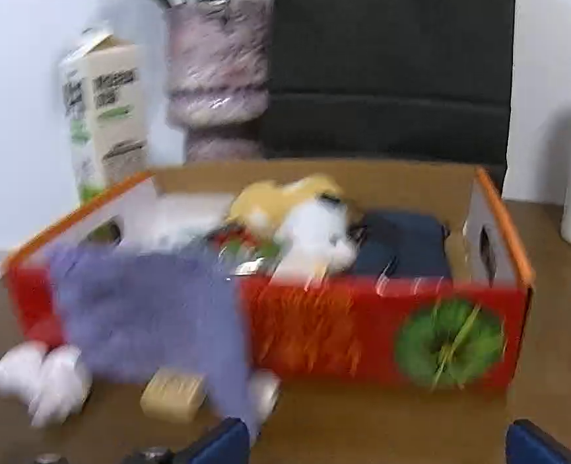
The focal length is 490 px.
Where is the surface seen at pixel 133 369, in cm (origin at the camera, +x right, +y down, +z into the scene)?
(-9.3, 7.8, 27.5)

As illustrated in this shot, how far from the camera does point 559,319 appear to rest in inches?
11.96

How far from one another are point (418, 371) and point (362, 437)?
0.047 m

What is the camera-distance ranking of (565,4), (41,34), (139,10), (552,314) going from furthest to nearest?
1. (41,34)
2. (139,10)
3. (565,4)
4. (552,314)

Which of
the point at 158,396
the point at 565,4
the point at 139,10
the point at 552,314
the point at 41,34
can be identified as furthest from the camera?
the point at 41,34

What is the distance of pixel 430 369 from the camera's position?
0.788 feet

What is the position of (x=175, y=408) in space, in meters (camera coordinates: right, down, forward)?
(-0.062, 0.091, 0.247)

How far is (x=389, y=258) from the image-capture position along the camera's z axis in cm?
33.5

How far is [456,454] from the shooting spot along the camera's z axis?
0.207m

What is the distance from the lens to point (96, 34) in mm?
482

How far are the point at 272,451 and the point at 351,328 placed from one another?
7.3cm

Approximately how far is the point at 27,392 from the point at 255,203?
241 millimetres

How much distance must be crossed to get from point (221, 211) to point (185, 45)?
214 millimetres

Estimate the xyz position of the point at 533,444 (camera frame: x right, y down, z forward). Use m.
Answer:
(0.059, 0.050, 0.099)

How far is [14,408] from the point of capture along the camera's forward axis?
0.872 ft

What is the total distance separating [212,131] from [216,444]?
484 mm

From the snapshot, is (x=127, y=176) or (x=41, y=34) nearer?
(x=127, y=176)

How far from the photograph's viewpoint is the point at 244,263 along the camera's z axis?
0.343m

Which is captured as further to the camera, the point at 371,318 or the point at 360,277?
the point at 360,277

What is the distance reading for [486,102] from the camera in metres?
0.433

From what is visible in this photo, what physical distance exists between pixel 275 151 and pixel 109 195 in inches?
7.50

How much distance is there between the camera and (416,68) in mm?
454
